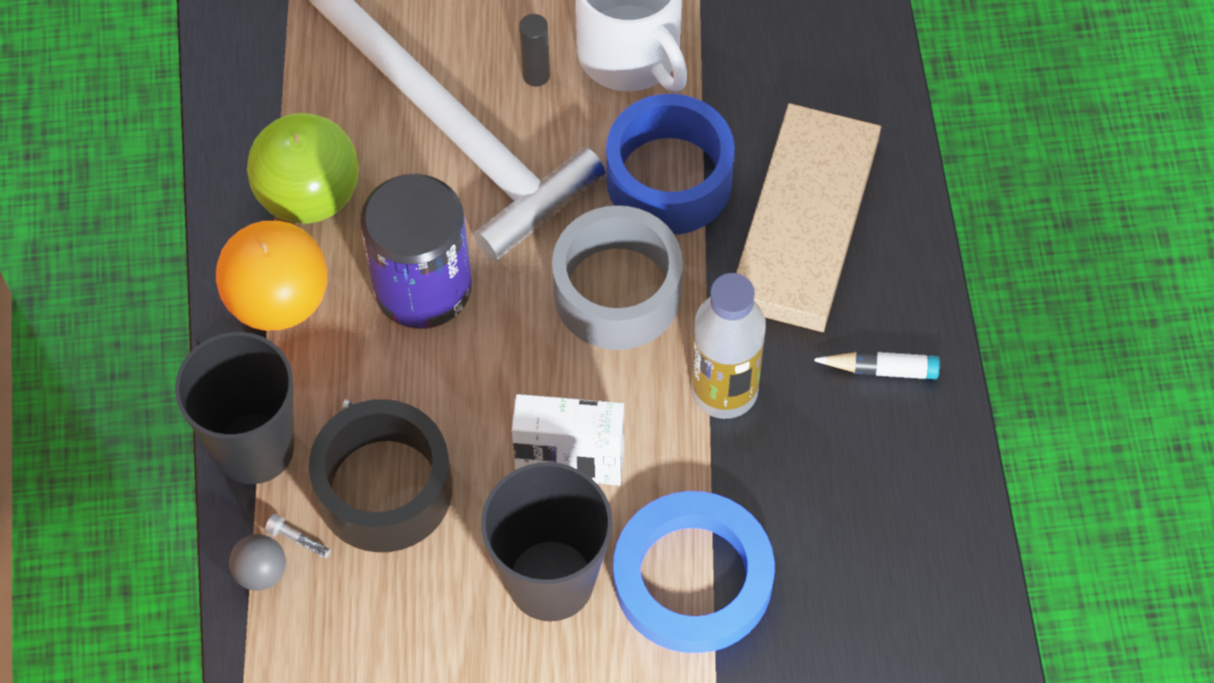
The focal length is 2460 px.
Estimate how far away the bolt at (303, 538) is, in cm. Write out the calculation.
True size ~ 5.0 cm
Edges: (267, 521), (330, 552)
Apparent size = sqrt((330 - 267)**2 + (552 - 521)**2) = 70 px
Distance from the camera = focal length * true size / apparent size = 2460 * 5.0 / 70 = 175.7 cm
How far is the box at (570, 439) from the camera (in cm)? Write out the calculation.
True size ~ 7.7 cm
Edges: (512, 435), (623, 444)
Apparent size = sqrt((623 - 512)**2 + (444 - 435)**2) = 111 px
Distance from the camera = focal length * true size / apparent size = 2460 * 7.7 / 111 = 170.6 cm
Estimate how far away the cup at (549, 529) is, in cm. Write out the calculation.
True size ~ 10.9 cm
Edges: (519, 468), (586, 603)
Apparent size = sqrt((586 - 519)**2 + (603 - 468)**2) = 151 px
Distance from the camera = focal length * true size / apparent size = 2460 * 10.9 / 151 = 177.6 cm
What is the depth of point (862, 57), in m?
1.943
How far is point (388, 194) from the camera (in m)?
1.761
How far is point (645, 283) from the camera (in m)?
1.852
